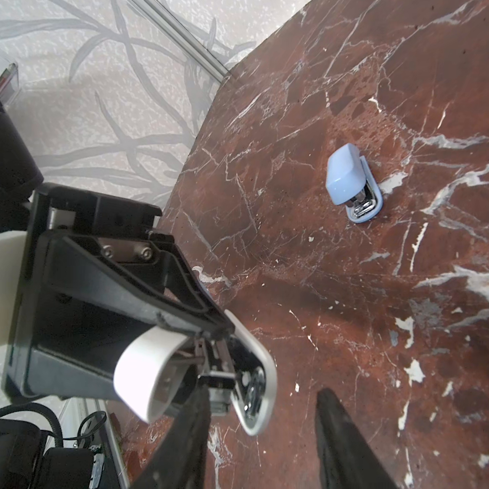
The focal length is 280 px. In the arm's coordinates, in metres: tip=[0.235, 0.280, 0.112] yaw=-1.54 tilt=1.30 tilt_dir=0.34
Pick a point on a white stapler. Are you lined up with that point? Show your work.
White stapler: pixel (145, 372)
Where the gripper would land, going straight down: (268, 404)
Error right in the image ~ -0.018 m
Error up in the image ~ 0.006 m
Image right, in the arm's axes = (cos(yaw), sin(yaw)) = (cos(-1.54), sin(-1.54)) = (0.031, -1.000)
Image up, in the arm's axes = (-sin(yaw), cos(yaw)) = (1.000, 0.031)
Move = error right * image right + error up * image up = -0.018 * (0.031, -1.000) + 0.006 * (1.000, 0.031) = (0.005, 0.018) m
New position = tip + move = (0.235, 0.280) + (0.005, 0.018) = (0.240, 0.298) m
Length of the move = sqrt(0.005**2 + 0.018**2) = 0.019 m
Lined up (within 0.02 m)? 0.019 < 0.02, so yes
